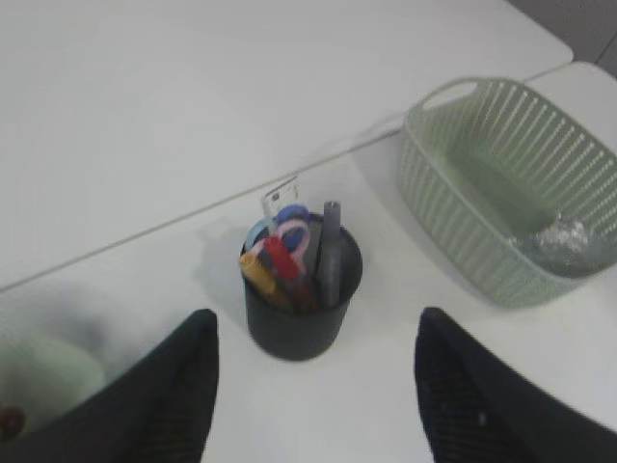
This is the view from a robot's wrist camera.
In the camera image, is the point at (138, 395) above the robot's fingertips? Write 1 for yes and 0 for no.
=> 0
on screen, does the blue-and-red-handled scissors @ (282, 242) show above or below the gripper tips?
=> above
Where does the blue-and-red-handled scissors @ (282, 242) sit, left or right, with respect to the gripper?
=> left
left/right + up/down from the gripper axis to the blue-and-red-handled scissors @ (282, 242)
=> left: 2.1 cm / down: 5.7 cm
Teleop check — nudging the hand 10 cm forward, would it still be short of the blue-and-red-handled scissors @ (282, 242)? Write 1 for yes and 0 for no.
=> 1
